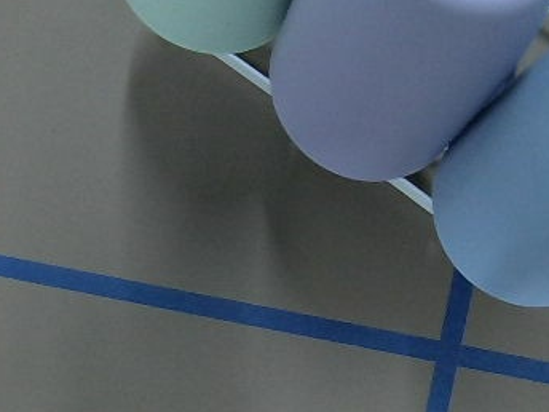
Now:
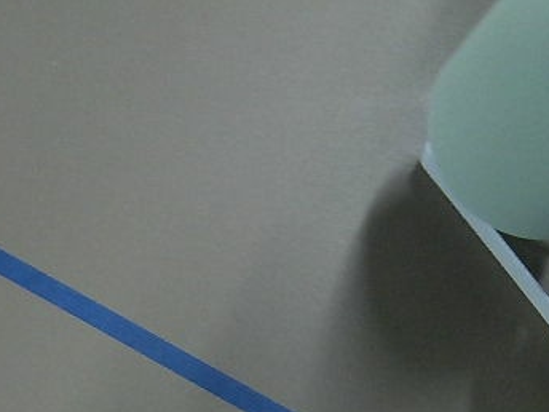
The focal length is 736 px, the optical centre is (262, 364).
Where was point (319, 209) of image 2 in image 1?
[83, 91]
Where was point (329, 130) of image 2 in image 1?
[69, 15]
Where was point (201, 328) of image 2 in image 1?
[15, 230]
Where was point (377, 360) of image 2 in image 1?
[174, 208]
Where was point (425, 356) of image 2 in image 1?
[215, 191]
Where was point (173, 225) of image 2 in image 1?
out of view
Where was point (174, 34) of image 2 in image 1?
out of view
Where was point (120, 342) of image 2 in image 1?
out of view
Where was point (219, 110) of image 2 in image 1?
out of view
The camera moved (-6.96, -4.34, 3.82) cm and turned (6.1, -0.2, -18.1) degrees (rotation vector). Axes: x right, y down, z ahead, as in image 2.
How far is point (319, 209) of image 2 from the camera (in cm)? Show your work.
In image 1: (83, 91)
Lens distortion: small
Corrected for the turn = (83, 91) rotated by (-6.1, 0.2, 18.1) degrees = (170, 136)
Shift in x = 170 - 319 = -149 px
Pixels from centre = 170 - 262 = -92 px
Depth = (focal length · move right - pixels from centre · move ahead) / shift = (736 · (-6.96) - (-92) · 3.82) / (-149) = (-5122.56 - (-351.44)) / (-149) = -4771.12 / (-149) = 32.0 cm
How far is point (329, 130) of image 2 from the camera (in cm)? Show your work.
In image 1: (69, 15)
Lens distortion: small
Corrected for the turn = (69, 15) rotated by (-6.1, 0.2, 18.1) degrees = (181, 66)
Shift in x = 181 - 329 = -148 px
Pixels from centre = 181 - 262 = -81 px
Depth = (focal length · move right - pixels from centre · move ahead) / shift = (736 · (-6.96) - (-81) · 3.82) / (-148) = (-5122.56 - (-309.42)) / (-148) = -4813.14 / (-148) = 32.5 cm
